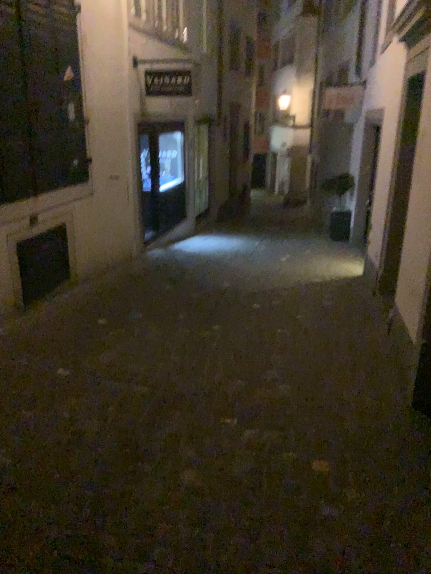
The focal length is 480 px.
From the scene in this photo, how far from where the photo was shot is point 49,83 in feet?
14.6

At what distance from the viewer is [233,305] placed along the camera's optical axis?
4.48m

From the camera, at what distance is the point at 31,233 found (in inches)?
177

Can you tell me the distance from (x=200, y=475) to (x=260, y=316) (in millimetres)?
2173

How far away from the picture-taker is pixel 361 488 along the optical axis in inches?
85.2

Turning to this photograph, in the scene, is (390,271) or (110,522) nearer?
(110,522)

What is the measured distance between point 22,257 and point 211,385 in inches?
92.9

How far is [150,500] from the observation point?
2.06 meters

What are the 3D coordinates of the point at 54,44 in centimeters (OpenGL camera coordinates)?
(-150, 221, -445)

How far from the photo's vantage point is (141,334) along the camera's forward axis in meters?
3.93

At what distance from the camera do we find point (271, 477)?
225 centimetres

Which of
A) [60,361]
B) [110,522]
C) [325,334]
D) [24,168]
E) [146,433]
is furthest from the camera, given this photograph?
[24,168]

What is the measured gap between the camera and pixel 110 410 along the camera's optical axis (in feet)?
9.21

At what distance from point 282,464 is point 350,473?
1.05 feet

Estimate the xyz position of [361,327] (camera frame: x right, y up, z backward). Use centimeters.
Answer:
(128, -41, -415)

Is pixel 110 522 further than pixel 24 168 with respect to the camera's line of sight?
No

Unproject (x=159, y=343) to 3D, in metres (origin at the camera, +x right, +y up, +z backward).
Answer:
(-0.44, -0.50, -3.83)

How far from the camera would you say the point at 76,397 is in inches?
116

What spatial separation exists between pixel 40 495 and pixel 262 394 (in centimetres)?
146

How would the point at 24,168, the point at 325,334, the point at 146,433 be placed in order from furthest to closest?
the point at 24,168 > the point at 325,334 > the point at 146,433

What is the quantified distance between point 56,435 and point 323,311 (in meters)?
2.68

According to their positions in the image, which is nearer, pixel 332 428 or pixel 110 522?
pixel 110 522

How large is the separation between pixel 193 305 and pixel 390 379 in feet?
6.16
